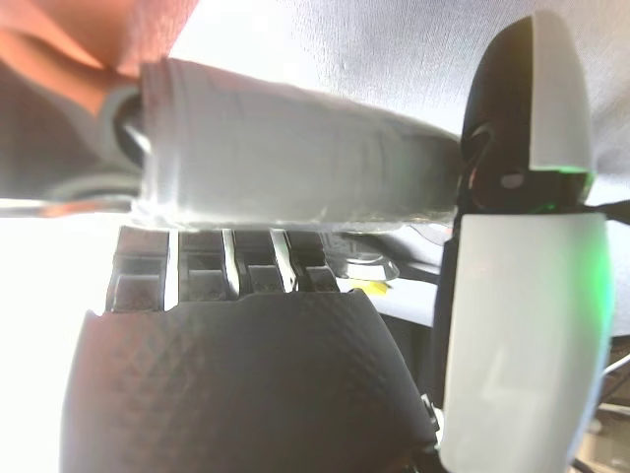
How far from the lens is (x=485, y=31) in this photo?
11.5cm

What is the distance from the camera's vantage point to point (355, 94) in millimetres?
168
